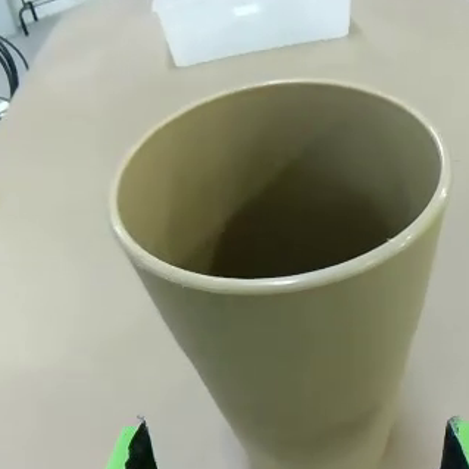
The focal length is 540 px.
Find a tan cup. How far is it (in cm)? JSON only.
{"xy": [277, 210], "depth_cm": 18.0}
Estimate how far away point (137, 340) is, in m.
0.297
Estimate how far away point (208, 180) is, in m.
0.164
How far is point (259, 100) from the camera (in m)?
0.156
